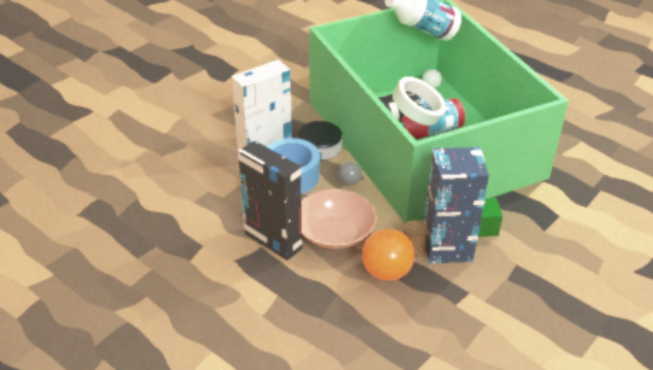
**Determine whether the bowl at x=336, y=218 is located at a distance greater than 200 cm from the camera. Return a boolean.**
false

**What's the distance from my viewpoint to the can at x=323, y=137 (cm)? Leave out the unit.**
156

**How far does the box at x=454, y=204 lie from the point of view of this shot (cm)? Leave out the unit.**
128

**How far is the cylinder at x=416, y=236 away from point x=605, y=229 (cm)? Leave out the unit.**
35

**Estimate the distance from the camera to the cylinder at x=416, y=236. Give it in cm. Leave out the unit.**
134

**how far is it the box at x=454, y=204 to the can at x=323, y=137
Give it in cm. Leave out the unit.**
37

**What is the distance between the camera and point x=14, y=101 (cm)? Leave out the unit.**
170

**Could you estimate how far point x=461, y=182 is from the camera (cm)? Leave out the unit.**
125

